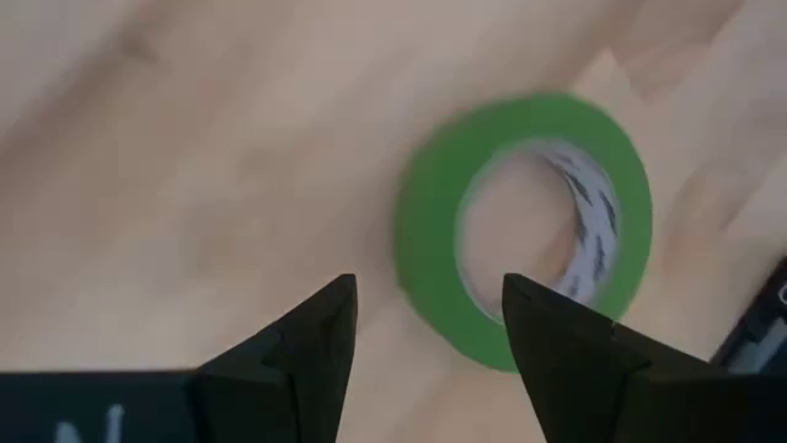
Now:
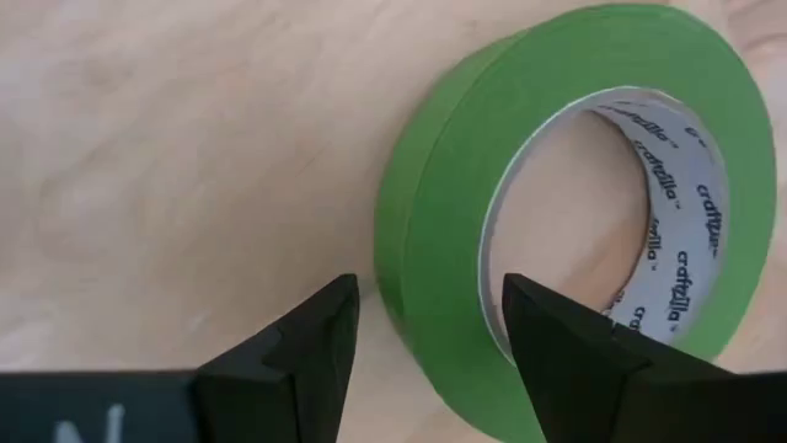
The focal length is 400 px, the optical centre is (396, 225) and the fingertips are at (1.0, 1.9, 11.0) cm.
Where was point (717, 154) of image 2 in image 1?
[608, 178]
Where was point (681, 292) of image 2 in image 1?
[599, 261]
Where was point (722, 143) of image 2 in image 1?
[609, 172]
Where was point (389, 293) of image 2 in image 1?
[401, 279]
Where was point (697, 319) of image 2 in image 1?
[611, 279]
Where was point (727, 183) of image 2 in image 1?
[616, 194]
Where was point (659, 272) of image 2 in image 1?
[586, 250]
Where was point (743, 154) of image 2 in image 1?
[624, 178]
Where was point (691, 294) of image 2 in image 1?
[605, 262]
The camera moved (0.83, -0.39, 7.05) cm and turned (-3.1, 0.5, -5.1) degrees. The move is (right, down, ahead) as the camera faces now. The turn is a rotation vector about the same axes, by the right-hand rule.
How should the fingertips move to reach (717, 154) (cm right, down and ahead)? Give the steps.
Same point in image 1: (608, 178)
Lens distortion: small
Without the rotation = (608, 178) rotated by (3.1, -0.5, 5.1) degrees = (609, 175)
Disparity in x = 609 - 717 = -108 px
Pixels from centre = 609 - 396 = 213 px
Depth = (focal length * move right - pixels from centre * move ahead) / disparity = (400 * 0.83 - 213 * 7.05) / (-108) = (332 - 1501.65) / (-108) = -1169.65 / (-108) = 10.8 cm
Right of the camera = (x - centre x) * depth / focal length = (717 - 396) * 10.8 / 400 = 8.7 cm
Down from the camera = (y - centre y) * depth / focal length = (154 - 225) * 10.8 / 400 = -1.9 cm
From the fingertips = (right, down, depth) - fingertips = (8.7, -1.9, 10.8) - (1.0, 1.9, 11.0) = (7.7, -3.8, -0.2) cm
If I closed now, would that point be between the fingertips? no
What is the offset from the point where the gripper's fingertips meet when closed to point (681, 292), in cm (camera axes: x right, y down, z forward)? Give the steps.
Same point in image 1: (599, 261)
Lens distortion: small
Without the rotation = (599, 261) rotated by (3.1, -0.5, 5.1) degrees = (591, 257)
Disparity in x = 591 - 681 = -90 px
Pixels from centre = 591 - 396 = 195 px
Depth = (focal length * move right - pixels from centre * move ahead) / disparity = (400 * 0.83 - 195 * 7.05) / (-90) = (332 - 1374.75) / (-90) = -1042.75 / (-90) = 11.6 cm
Right of the camera = (x - centre x) * depth / focal length = (681 - 396) * 11.6 / 400 = 8.3 cm
Down from the camera = (y - centre y) * depth / focal length = (292 - 225) * 11.6 / 400 = 1.9 cm
From the fingertips = (right, down, depth) - fingertips = (8.3, 1.9, 11.6) - (1.0, 1.9, 11.0) = (7.3, 0.0, 0.6) cm
If I closed now, would that point be between the fingertips? no
